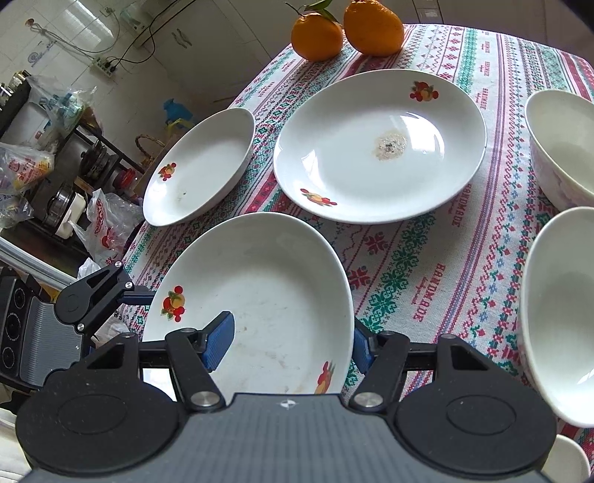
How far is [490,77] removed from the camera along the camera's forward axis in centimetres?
19.8

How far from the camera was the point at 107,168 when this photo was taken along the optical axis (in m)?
1.26

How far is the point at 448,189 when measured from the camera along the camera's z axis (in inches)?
6.18

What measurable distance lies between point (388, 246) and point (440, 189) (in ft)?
0.18

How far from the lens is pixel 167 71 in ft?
4.76

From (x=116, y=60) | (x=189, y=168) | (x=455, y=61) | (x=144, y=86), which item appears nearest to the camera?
(x=455, y=61)

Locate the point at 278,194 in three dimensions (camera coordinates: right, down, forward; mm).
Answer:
(-8, -58, 260)

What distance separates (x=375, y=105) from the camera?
0.794ft

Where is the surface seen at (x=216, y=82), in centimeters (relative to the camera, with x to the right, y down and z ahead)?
(-44.3, -108.2, 144.7)

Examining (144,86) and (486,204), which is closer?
(486,204)

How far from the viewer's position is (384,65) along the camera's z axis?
11.11 inches

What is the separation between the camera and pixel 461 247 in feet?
0.52

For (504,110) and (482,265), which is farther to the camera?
(504,110)

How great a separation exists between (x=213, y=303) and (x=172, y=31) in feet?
5.50

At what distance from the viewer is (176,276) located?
201 millimetres

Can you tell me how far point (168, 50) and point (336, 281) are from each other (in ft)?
6.12

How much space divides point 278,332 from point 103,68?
74.52 inches

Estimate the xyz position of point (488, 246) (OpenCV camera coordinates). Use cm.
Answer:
(13.4, -0.6, 15.0)

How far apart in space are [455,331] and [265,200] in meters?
0.20

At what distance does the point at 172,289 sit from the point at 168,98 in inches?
73.89

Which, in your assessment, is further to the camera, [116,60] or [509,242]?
[116,60]

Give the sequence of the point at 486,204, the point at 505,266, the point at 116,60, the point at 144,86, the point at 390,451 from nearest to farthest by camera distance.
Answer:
the point at 390,451 → the point at 505,266 → the point at 486,204 → the point at 116,60 → the point at 144,86

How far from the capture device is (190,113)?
5.008 feet
